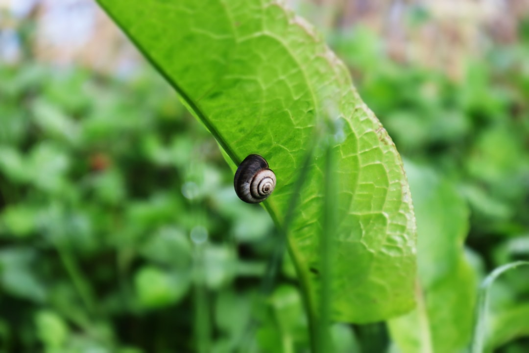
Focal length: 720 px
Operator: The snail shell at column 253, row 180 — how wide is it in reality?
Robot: About 1.2cm.
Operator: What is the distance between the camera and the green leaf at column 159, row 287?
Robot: 32.8cm from the camera.
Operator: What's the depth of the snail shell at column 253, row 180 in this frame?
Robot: About 21.1cm from the camera.
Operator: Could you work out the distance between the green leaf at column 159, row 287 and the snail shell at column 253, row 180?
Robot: It comes to 13.4cm.
